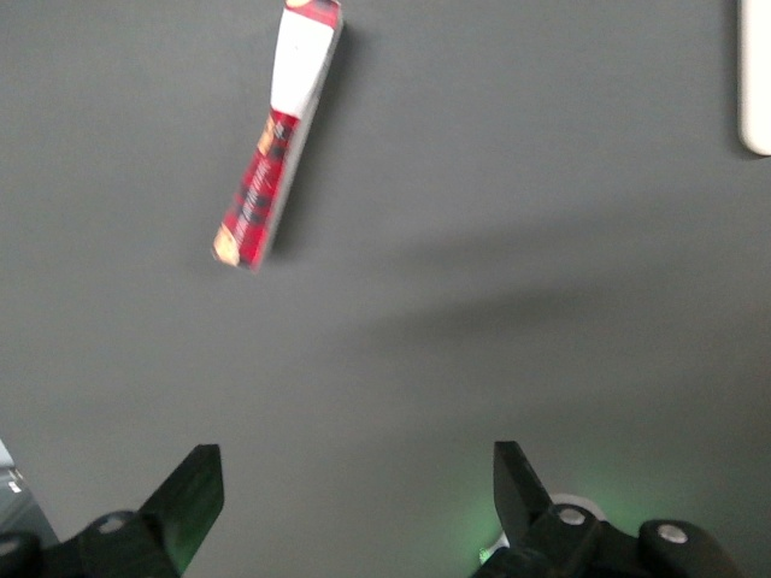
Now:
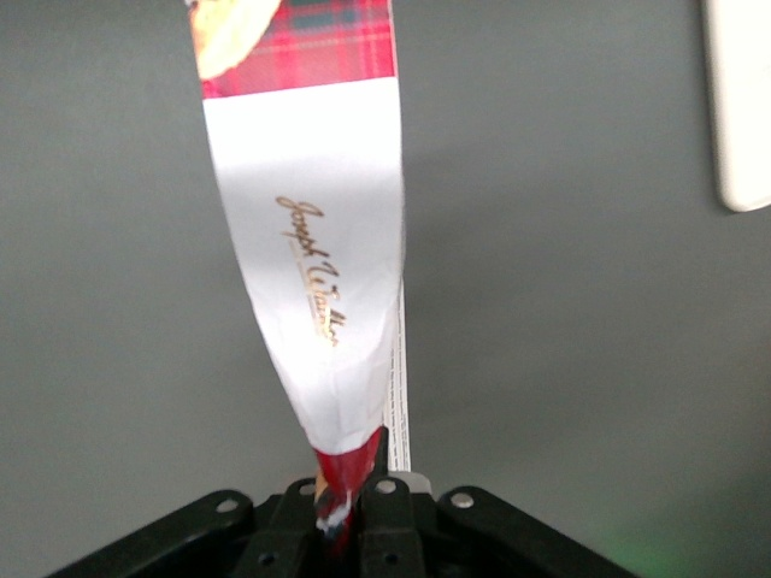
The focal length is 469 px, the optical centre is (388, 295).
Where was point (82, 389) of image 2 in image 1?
[115, 253]
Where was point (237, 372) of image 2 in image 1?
hidden
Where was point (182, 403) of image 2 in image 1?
[193, 278]
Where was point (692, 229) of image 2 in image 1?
[707, 170]
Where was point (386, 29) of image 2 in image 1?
moved
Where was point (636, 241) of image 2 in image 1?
[641, 176]
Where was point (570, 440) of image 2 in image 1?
[553, 376]
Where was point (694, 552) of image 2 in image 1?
[682, 520]
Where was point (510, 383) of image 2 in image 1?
[494, 307]
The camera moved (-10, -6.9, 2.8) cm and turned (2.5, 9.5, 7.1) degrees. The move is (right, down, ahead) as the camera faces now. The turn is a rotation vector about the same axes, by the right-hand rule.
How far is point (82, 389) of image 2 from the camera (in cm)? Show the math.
Match in image 1: (115, 253)
Lens distortion: small
Corrected for the turn = (115, 253) rotated by (-2.5, -9.5, -7.1) degrees = (-3, 313)
Parallax in x = -3 − 82 = -85 px
Pixels from centre = -3 − 388 = -391 px
Depth = (focal length × move right − pixels from centre × move ahead) / parallax = (469 × (-10) − (-391) × 2.8) / (-85) = (-4690 − (-1094.8)) / (-85) = -3595.2 / (-85) = 42.3 cm
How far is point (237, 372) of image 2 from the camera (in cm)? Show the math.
Match in image 1: hidden, so can't triangulate
Depth by eye ≈ 45.0 cm
